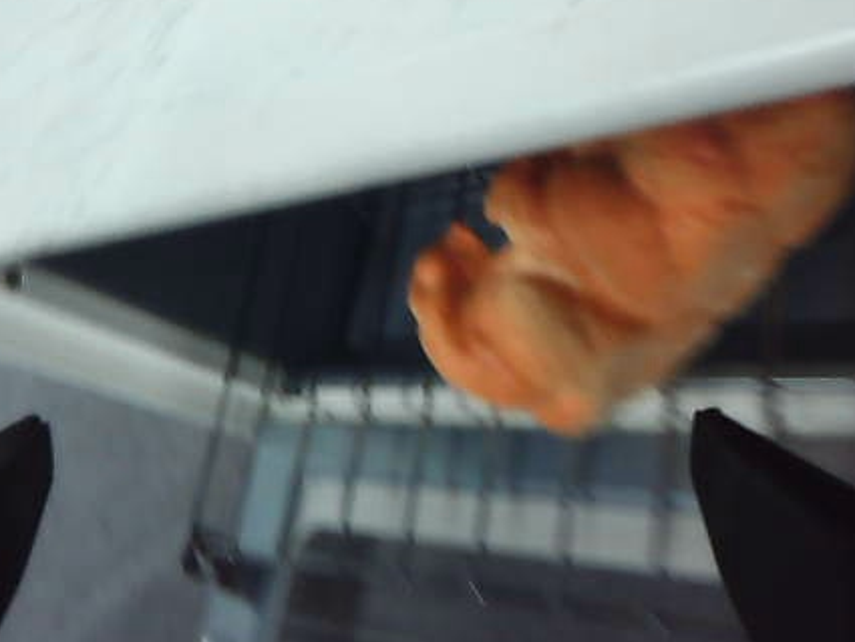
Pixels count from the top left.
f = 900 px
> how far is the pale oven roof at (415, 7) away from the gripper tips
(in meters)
The fingertips are 0.058 meters from the pale oven roof at (415, 7).
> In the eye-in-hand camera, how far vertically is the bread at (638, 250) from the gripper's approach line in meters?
A correction of 0.005 meters up.
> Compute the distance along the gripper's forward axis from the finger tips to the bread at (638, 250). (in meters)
0.054 meters in the pointing direction.
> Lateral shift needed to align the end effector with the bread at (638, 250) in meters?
It's 0.050 meters to the right.
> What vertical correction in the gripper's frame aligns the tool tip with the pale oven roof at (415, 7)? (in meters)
The up/down offset of the pale oven roof at (415, 7) from the tool axis, in the gripper's own frame, is 0.057 meters up.
